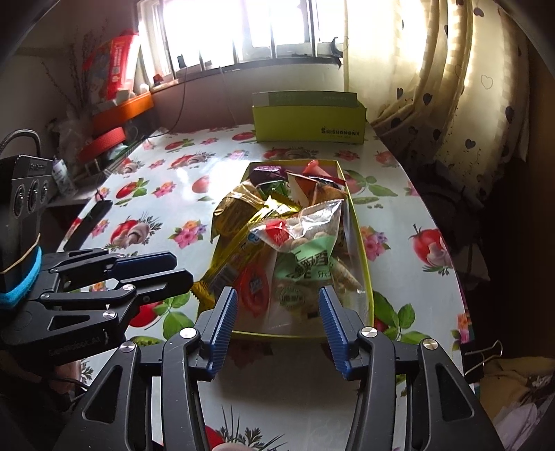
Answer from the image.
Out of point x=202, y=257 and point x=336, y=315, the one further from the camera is point x=202, y=257.
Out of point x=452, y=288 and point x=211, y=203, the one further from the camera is point x=211, y=203.
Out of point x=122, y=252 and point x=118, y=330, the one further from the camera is point x=122, y=252.
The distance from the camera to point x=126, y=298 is 95 mm.
